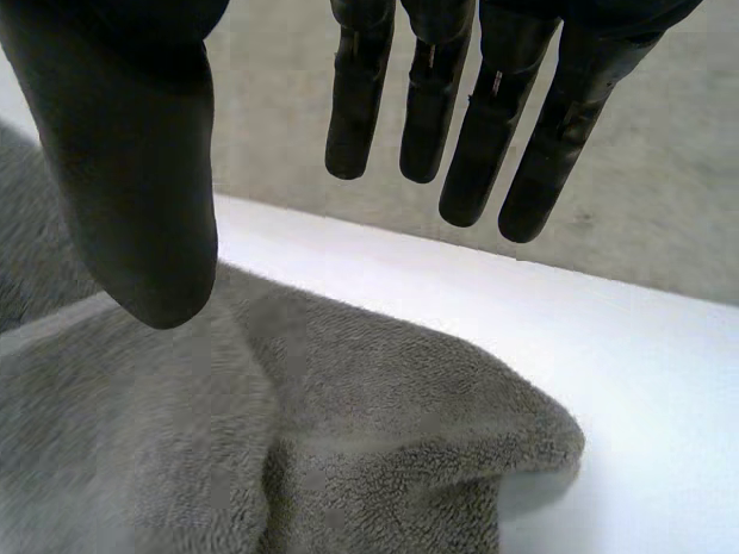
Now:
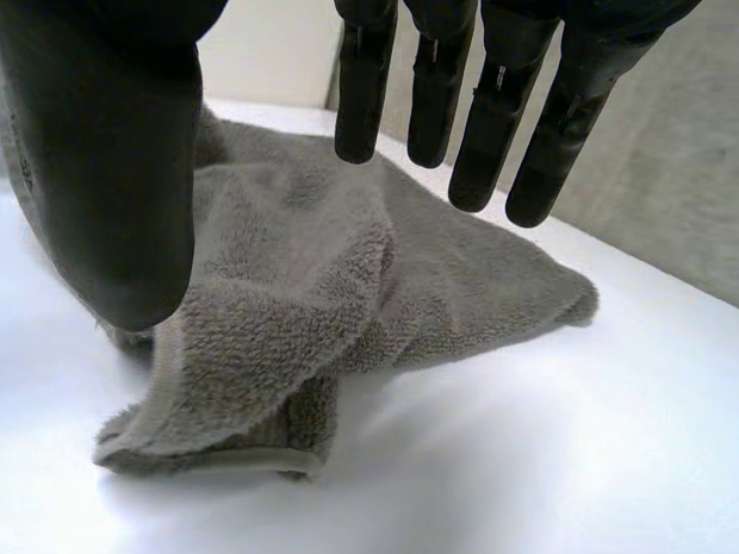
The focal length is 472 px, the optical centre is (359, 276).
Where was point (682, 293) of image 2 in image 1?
[521, 271]
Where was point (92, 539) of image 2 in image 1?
out of view
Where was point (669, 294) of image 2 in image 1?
[509, 276]
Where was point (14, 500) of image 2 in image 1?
out of view
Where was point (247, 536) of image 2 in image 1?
out of view
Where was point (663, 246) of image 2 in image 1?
[497, 235]
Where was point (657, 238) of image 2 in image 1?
[491, 230]
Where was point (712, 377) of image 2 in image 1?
[542, 338]
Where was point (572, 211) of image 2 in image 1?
[420, 225]
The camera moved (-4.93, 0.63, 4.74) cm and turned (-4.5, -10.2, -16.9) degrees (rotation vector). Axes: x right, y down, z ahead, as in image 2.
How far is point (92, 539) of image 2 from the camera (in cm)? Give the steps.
In image 1: out of view, so can't triangulate
Depth by eye ≈ 15.1 cm
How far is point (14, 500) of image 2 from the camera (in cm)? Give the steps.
In image 1: out of view, so can't triangulate
Depth by eye ≈ 15.6 cm
